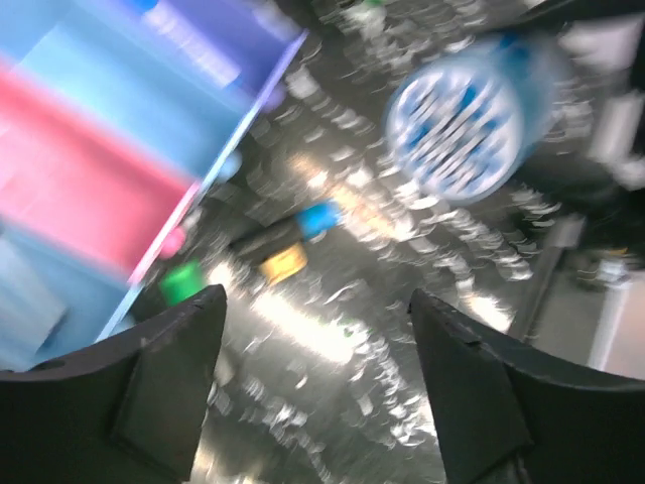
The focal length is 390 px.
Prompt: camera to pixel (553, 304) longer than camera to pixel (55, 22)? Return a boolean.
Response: true

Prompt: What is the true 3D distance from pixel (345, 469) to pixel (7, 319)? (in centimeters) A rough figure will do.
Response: 31 cm

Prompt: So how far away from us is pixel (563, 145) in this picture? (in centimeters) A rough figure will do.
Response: 57 cm

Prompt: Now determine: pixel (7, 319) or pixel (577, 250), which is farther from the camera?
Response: pixel (577, 250)

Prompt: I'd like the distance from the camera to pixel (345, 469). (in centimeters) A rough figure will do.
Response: 37 cm

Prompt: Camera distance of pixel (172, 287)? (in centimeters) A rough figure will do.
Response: 31 cm

